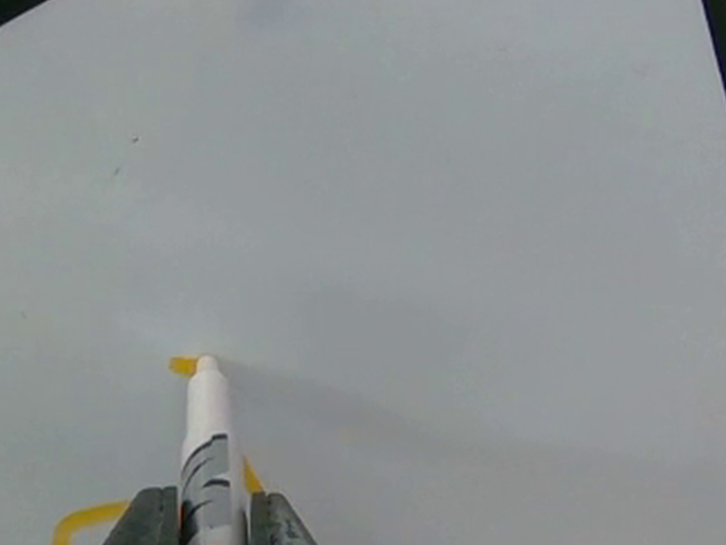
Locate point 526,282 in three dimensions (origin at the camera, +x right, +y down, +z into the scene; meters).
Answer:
(0.032, 0.002, 0.200)

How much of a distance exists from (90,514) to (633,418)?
0.390 feet

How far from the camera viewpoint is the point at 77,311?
0.169m

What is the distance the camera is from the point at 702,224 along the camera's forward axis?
21.1 cm

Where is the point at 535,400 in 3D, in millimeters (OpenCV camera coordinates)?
(35, 27, 210)

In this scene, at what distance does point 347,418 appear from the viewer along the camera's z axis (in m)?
0.195

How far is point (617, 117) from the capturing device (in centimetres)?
19.7

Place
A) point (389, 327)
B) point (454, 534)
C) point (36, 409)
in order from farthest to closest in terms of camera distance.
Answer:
point (454, 534)
point (389, 327)
point (36, 409)

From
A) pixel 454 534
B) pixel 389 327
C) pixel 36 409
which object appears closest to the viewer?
pixel 36 409

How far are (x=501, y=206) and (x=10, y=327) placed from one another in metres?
0.095

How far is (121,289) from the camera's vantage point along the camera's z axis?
17.1cm

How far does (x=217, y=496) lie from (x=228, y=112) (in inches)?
2.78

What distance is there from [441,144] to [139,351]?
0.222ft

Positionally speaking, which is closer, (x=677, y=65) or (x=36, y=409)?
(x=36, y=409)

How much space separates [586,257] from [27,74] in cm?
11.4

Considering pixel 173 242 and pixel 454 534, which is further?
pixel 454 534

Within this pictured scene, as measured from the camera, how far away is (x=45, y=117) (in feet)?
0.519

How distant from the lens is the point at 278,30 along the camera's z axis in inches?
6.63

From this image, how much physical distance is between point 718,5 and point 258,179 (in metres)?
0.094

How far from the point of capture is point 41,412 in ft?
0.562

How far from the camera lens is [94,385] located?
174mm

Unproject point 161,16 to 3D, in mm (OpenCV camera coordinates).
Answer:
(-34, -42, 161)

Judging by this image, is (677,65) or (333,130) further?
(677,65)
